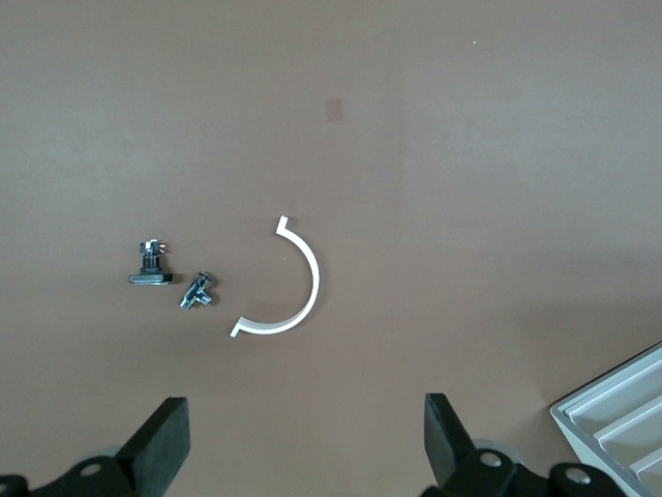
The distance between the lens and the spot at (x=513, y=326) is 61.0 centimeters.
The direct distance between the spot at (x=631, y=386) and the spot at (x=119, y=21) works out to 90.5 centimeters.
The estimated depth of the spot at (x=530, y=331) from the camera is 61.1 centimeters.
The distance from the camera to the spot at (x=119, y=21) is 54.7 centimeters.
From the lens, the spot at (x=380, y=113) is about 56.5 centimeters away.
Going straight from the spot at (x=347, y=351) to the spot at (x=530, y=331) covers 28.2 centimeters.
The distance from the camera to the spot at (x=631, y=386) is 59.4 centimeters.
